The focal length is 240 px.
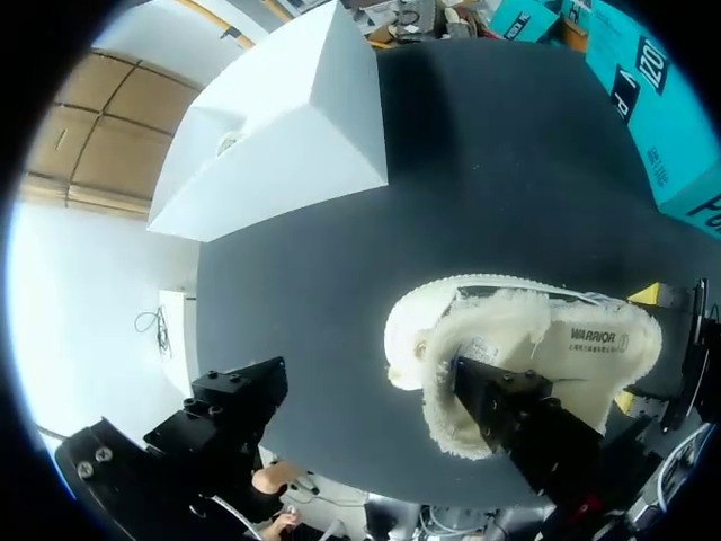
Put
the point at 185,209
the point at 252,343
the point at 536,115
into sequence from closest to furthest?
1. the point at 536,115
2. the point at 185,209
3. the point at 252,343

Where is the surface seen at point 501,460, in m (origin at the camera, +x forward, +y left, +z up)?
(0.168, -0.134, -0.188)

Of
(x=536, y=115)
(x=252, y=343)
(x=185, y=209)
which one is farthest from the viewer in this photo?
(x=252, y=343)

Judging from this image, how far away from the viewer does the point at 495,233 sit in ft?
0.64

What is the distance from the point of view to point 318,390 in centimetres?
25.8

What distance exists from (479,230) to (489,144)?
10.0cm

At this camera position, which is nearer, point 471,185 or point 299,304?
point 471,185

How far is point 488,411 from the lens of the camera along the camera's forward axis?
0.241 ft

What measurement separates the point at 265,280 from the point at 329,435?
0.22 meters

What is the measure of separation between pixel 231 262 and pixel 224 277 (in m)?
0.03

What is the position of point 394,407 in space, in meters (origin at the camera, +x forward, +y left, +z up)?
(0.221, -0.022, -0.131)

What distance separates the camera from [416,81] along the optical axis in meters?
0.24

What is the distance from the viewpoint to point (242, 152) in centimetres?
15.2

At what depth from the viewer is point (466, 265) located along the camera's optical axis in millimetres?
206

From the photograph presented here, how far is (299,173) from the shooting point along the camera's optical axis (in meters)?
0.20

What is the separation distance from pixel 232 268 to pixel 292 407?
233 millimetres

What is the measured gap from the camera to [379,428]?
225mm

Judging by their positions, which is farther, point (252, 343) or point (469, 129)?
point (252, 343)

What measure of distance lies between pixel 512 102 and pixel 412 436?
399mm

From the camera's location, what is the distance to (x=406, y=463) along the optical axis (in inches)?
8.21

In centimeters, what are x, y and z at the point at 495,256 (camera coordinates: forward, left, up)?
(19.5, -11.0, 2.2)

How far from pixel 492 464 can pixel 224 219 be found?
0.46 metres

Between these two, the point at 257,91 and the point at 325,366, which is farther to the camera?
the point at 257,91
